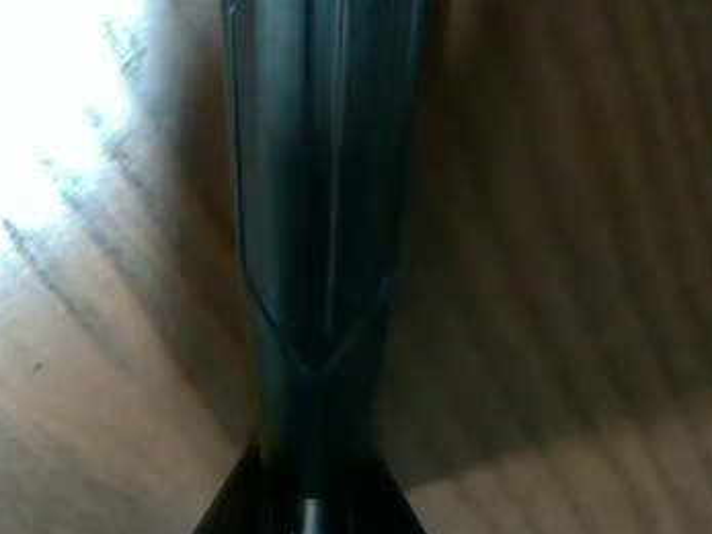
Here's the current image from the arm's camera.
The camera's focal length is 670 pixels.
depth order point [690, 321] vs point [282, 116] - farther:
Point [690, 321].
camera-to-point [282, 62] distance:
6.0 centimeters.
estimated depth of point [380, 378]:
8.6 centimeters.
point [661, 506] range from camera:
10.4 centimeters.
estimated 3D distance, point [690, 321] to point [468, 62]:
4.4 centimeters.
